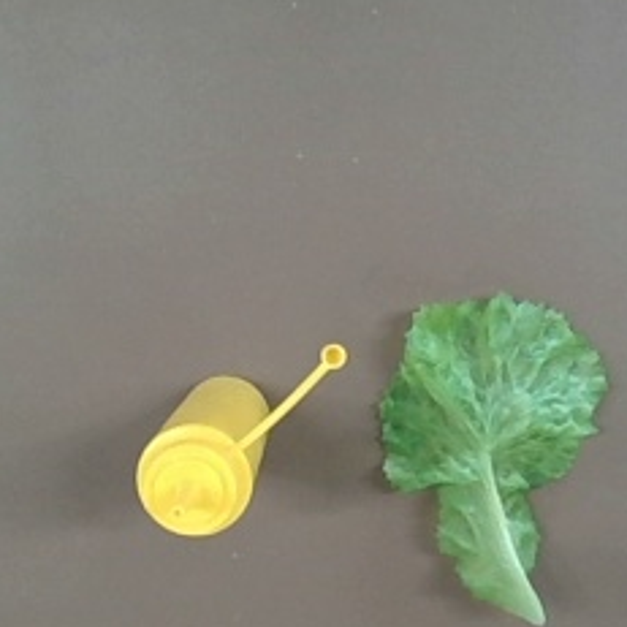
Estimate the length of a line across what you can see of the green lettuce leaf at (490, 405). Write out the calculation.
True size ~ 13.9 cm
Opposite edges: (450, 556), (519, 302)
Size in the image = sqrt((519 - 450)**2 + (556 - 302)**2) = 263 px
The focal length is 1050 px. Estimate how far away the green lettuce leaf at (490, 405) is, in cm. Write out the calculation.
Distance from the camera = focal length * true size / size in the image = 1050 * 13.9 / 263 = 55.5 cm
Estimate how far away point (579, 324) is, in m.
0.556
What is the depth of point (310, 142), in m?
0.539
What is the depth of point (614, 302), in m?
0.553
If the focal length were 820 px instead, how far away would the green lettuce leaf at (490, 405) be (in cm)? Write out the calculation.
Distance from the camera = focal length * true size / size in the image = 820 * 13.9 / 263 = 43.3 cm
